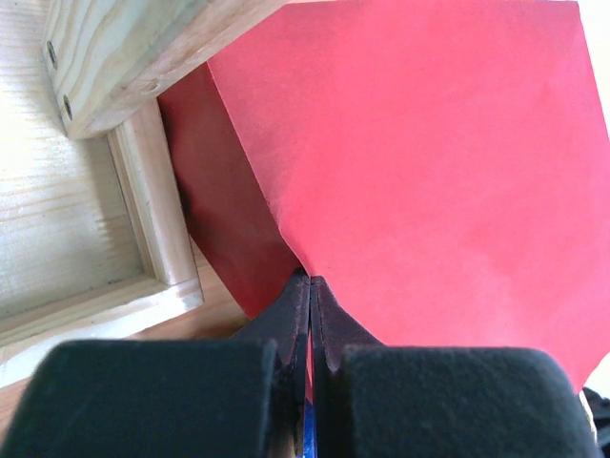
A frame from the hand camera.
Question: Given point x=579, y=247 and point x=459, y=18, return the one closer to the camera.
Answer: point x=459, y=18

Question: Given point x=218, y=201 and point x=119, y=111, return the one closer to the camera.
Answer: point x=119, y=111

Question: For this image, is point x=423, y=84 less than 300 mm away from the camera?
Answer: Yes.

